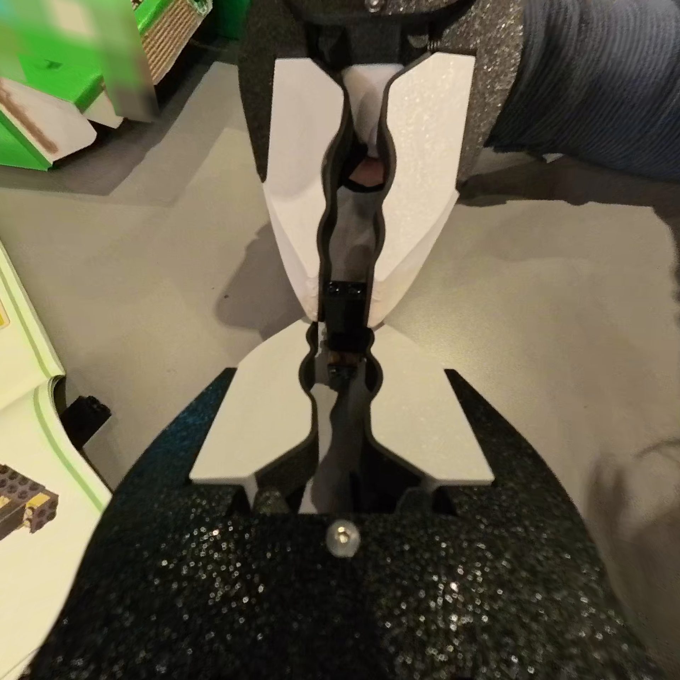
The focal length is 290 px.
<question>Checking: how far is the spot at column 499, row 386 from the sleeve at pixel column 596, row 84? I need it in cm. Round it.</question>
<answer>Somewhere around 18 cm.</answer>
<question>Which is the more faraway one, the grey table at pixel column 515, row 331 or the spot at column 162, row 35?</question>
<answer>Looks like the spot at column 162, row 35.</answer>
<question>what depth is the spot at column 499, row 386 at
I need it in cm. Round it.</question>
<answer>Close to 15 cm.</answer>
